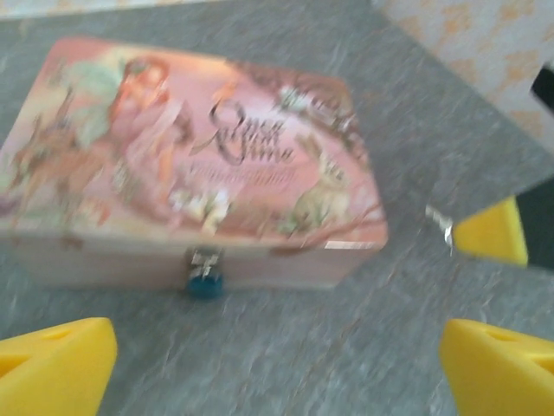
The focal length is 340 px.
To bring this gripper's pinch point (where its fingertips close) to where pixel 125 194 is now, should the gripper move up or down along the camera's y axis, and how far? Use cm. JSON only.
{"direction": "up", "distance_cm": 4.3}

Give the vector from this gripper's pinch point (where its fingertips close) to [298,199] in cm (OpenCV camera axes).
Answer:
(1.6, -4.1, 13.5)

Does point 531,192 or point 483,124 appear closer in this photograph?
point 531,192

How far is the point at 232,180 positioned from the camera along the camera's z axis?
225 mm

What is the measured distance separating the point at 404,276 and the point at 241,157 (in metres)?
0.19

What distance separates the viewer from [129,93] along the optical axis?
247mm

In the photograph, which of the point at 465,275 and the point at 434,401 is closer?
the point at 434,401

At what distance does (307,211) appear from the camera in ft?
0.74

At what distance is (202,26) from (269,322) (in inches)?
16.03

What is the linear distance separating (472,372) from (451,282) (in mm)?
274

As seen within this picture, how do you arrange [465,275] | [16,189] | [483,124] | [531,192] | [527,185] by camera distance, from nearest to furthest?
[531,192], [16,189], [465,275], [527,185], [483,124]

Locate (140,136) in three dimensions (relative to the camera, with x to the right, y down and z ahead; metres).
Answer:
(-0.089, -0.048, 0.228)

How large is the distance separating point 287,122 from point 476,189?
276 mm

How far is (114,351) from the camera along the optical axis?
0.316 ft

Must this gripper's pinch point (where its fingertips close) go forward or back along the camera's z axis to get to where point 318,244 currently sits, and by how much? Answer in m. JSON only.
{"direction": "forward", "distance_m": 0.120}

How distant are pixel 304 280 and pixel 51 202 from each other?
179mm

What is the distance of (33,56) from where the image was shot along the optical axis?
36.4cm

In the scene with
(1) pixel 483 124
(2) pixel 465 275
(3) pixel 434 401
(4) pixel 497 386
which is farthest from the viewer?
(1) pixel 483 124

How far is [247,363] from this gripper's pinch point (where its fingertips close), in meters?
0.17

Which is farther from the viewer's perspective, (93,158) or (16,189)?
(93,158)

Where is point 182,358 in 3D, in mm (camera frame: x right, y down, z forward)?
(-63, 105, 237)

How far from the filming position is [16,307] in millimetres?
231

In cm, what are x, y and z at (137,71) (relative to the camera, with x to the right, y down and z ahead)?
(-10.5, -10.6, 26.1)

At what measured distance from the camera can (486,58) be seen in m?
0.58

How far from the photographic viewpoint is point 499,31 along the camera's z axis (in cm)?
55.5

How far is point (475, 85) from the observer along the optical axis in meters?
0.61

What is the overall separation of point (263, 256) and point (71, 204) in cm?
11.6
